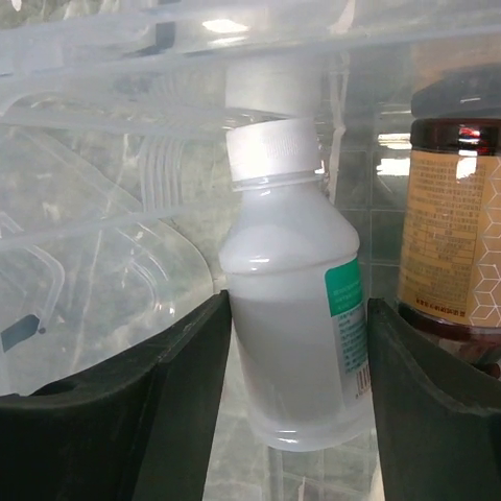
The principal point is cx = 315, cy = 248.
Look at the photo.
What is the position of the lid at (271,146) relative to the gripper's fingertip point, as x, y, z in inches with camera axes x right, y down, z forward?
(-0.3, -1.9, -0.8)
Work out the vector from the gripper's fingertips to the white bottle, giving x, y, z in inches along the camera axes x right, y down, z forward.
(-0.1, -0.5, -0.9)
